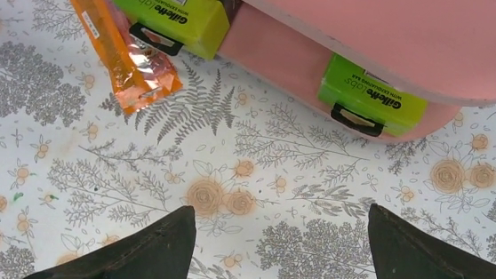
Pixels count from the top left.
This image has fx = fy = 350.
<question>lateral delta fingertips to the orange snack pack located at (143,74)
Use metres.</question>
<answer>left: 0.160</answer>
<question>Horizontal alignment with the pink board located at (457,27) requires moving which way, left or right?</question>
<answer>right</answer>
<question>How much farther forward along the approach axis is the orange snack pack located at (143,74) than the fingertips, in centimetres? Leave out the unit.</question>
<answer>25.5</answer>
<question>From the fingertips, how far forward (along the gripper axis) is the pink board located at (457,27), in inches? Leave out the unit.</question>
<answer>4.8</answer>
